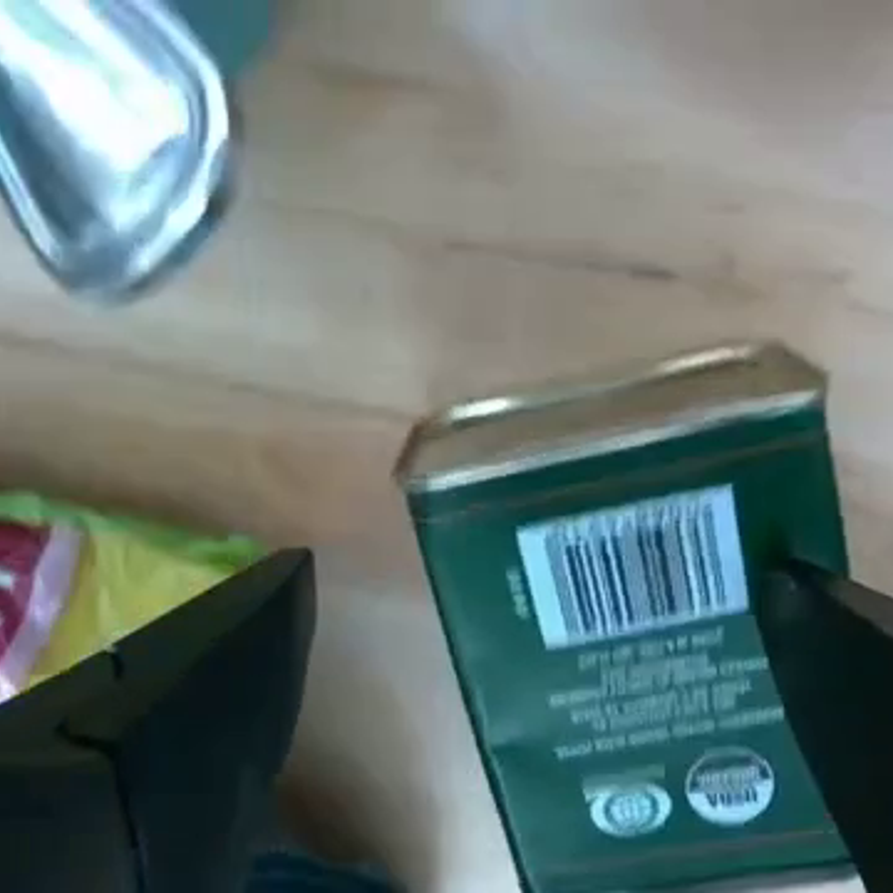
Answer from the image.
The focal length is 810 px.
To reach the shiny metal spoon, the hand has to go left.
To reach the barcode label, the hand has to go right.
To line the gripper up with the barcode label in its own frame, it must move 0.7 cm down.
